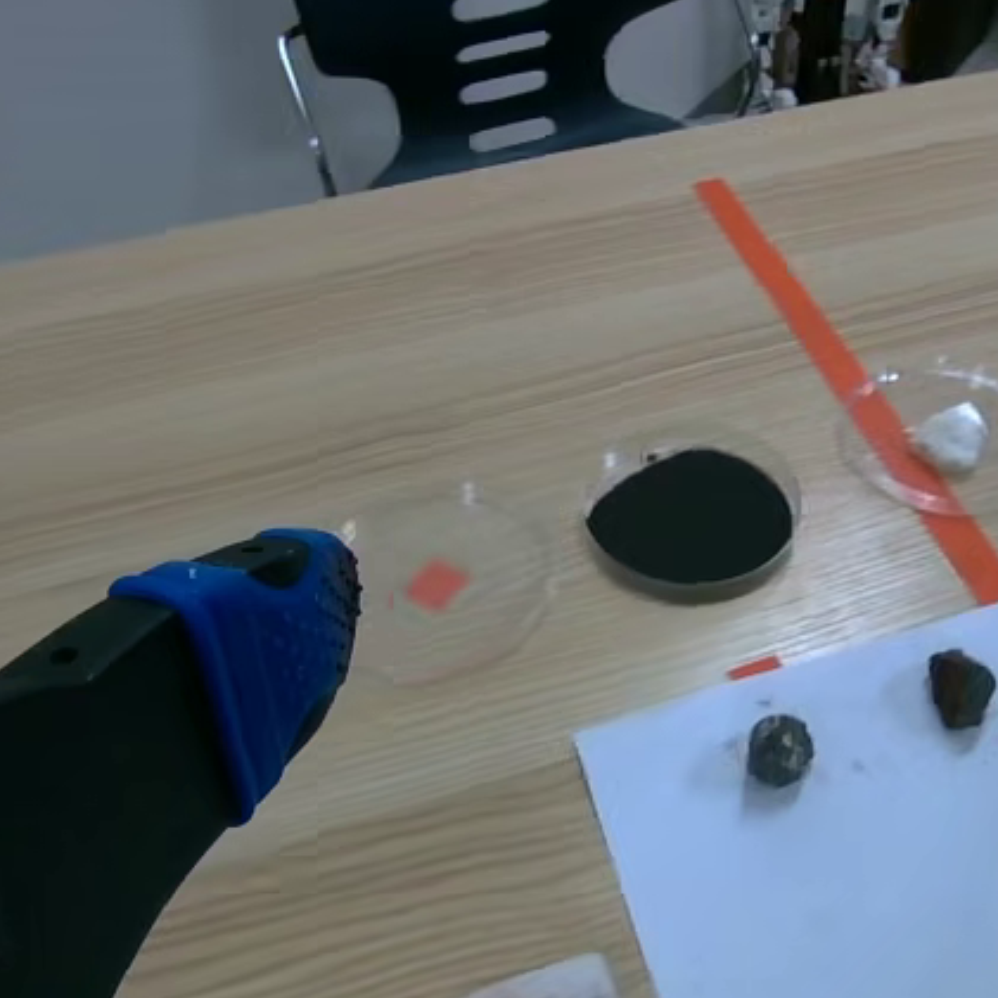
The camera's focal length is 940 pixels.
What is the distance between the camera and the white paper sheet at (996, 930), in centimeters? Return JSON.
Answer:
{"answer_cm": 28.2}
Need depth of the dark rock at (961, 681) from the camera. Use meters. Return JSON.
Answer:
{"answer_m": 0.316}
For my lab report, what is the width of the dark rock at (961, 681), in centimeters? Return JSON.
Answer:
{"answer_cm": 2.1}
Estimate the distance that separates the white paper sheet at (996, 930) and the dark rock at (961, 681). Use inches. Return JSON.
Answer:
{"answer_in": 3.1}
